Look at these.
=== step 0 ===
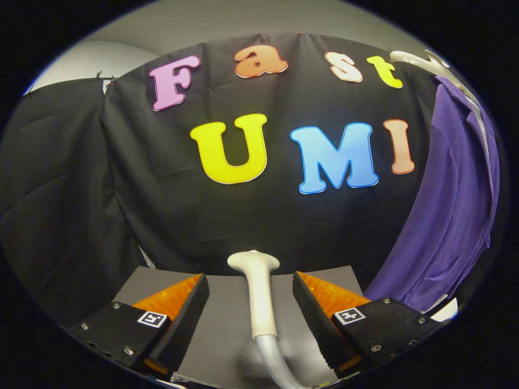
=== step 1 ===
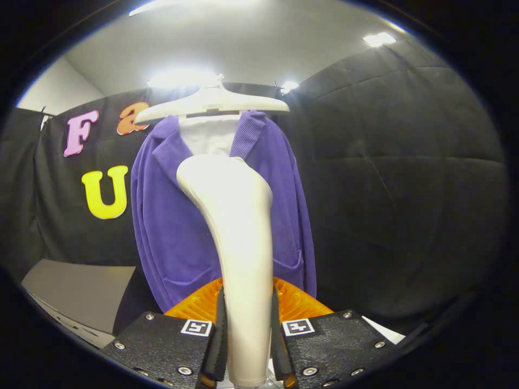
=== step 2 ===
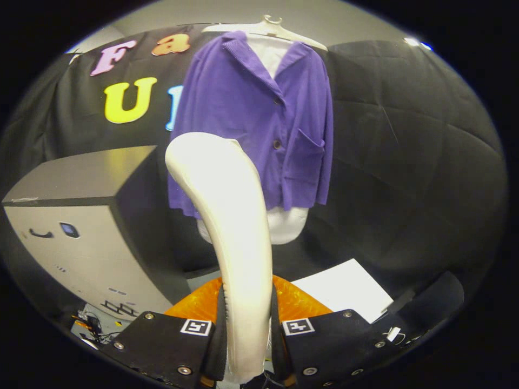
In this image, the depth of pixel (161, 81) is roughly 0.58 m.
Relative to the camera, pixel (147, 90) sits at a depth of 0.57 m.
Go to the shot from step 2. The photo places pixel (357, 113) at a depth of 0.64 m.
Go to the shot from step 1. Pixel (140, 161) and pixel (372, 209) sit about 0.76 m from each other.
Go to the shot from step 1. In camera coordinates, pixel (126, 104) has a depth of 0.71 m.
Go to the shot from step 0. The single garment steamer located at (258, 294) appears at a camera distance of 0.25 m.
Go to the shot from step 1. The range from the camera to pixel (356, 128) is 0.61 m.
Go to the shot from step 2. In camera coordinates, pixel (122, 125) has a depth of 0.60 m.
